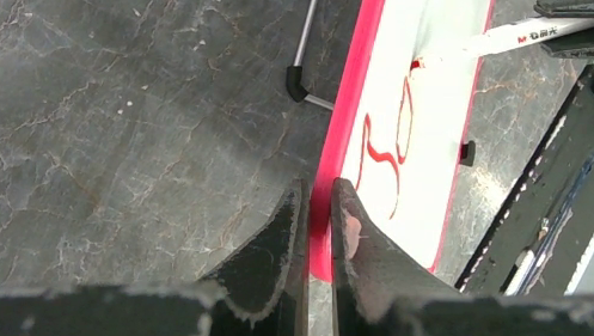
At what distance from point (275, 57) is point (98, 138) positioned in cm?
12.7

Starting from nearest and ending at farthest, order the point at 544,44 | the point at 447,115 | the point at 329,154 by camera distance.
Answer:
the point at 329,154
the point at 544,44
the point at 447,115

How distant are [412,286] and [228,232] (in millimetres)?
278

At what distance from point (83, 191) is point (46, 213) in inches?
0.86

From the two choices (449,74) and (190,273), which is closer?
(449,74)

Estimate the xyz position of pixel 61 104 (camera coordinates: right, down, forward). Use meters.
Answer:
(-0.133, -0.037, 0.299)

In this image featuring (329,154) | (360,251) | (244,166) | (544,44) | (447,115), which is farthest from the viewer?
(244,166)

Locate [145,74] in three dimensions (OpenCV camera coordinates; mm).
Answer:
(-93, -58, 318)

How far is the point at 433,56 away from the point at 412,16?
30 mm

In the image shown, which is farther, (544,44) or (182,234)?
(182,234)

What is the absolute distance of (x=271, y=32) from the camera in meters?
0.35

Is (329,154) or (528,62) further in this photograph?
(528,62)

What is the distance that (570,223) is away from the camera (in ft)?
1.66

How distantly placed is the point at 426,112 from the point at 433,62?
0.04m

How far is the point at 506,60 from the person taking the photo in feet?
1.51

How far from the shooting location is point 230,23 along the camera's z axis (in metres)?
0.34

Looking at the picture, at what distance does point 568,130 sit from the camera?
50.2cm

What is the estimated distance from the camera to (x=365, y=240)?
0.10 meters

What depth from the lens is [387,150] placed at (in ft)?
0.65

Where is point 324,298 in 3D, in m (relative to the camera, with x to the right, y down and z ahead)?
(0.006, 0.030, 0.121)

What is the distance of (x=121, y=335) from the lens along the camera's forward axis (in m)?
0.03

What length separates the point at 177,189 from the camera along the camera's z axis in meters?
0.33

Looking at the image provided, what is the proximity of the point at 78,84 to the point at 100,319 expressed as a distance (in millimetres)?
296
